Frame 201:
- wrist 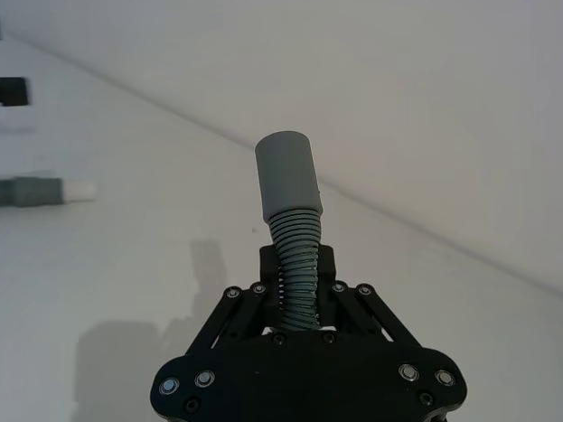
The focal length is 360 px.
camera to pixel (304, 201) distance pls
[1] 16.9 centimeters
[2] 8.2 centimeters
1
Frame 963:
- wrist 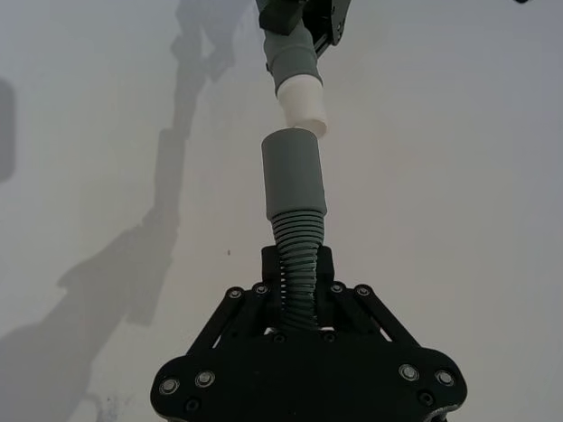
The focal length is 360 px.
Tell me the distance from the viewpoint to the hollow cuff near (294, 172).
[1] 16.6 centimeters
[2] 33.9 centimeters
1
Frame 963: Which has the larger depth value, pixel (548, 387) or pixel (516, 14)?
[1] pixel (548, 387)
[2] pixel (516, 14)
2
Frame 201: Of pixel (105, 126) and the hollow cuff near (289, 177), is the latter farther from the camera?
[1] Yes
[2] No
2
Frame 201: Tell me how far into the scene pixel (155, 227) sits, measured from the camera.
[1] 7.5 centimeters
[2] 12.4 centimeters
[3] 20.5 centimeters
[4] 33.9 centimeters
4
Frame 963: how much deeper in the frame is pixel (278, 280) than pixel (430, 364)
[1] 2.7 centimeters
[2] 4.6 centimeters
2
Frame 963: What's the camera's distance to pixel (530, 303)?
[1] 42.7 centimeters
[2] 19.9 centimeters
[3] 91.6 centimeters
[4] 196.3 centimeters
1
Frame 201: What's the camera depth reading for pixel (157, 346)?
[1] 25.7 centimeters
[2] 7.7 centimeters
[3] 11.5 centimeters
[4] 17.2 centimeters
1
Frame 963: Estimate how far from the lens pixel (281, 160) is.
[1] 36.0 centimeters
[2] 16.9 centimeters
2
